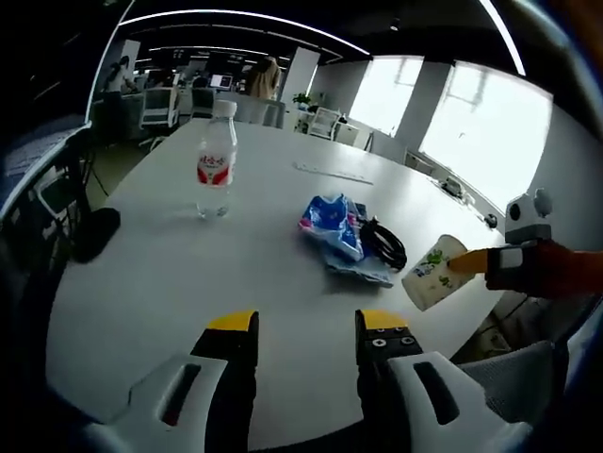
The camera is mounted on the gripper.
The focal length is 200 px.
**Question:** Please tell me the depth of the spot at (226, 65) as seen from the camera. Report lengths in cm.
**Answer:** 222.3 centimetres

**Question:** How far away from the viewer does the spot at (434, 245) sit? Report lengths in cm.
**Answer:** 20.4 centimetres

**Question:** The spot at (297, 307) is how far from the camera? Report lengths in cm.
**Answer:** 21.3 centimetres

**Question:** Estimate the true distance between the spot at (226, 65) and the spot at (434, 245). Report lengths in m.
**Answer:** 3.574 metres

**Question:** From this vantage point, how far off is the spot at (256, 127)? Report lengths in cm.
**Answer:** 87.9 centimetres

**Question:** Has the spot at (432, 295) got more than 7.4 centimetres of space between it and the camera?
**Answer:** Yes

